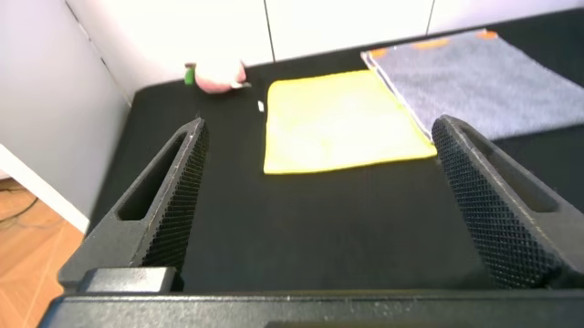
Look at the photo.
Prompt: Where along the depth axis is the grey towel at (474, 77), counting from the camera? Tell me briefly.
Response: Approximately 24.6 inches.

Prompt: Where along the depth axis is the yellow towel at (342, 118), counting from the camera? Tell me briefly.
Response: Approximately 22.6 inches.

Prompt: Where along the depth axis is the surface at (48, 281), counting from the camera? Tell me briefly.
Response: Approximately 42.8 inches.

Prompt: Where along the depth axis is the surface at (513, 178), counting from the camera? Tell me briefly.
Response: Approximately 3.6 inches.

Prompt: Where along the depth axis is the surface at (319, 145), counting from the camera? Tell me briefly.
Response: Approximately 21.0 inches.

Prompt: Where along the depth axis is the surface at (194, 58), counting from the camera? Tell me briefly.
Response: Approximately 27.6 inches.

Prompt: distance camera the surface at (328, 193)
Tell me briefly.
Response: 18.5 inches or so.

